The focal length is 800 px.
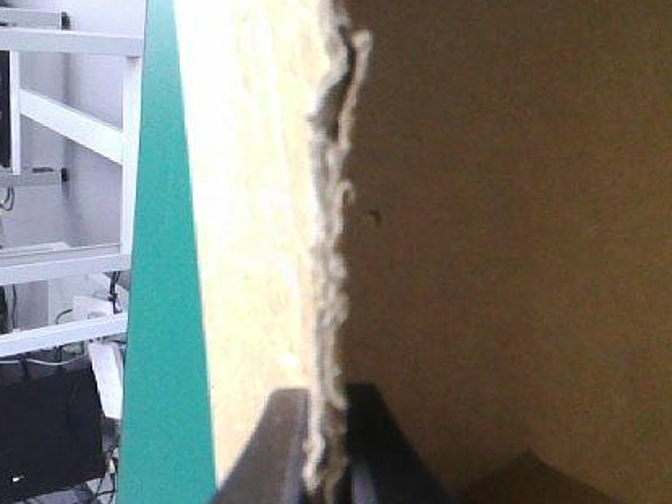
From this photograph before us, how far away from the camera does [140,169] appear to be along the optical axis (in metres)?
0.607

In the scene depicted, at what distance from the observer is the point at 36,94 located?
11.065 ft

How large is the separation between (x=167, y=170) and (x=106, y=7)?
2.709 m

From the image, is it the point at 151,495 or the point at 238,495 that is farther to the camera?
the point at 151,495

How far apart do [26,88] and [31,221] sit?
67.1 cm

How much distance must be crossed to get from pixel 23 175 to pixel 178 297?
10.861 feet

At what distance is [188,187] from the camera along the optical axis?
55.0 cm

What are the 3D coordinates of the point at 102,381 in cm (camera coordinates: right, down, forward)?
(-80.0, 44.5, 275.0)

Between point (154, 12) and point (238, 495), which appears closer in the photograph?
point (238, 495)

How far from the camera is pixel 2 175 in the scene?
360.5 cm

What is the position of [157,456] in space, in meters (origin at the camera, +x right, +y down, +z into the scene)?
(-0.140, 0.161, 0.635)

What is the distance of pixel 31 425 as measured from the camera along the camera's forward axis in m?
2.681

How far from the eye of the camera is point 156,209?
594 millimetres

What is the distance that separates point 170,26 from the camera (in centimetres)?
54.6

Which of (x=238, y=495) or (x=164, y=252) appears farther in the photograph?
(x=164, y=252)

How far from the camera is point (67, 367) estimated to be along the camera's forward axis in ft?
9.134

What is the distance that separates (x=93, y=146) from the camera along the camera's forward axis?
9.326 ft

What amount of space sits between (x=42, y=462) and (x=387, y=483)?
2905 millimetres

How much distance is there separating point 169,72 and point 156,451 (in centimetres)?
29.6

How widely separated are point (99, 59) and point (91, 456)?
1.448 metres

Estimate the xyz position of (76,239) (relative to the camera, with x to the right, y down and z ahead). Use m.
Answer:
(-1.118, -0.056, 3.442)
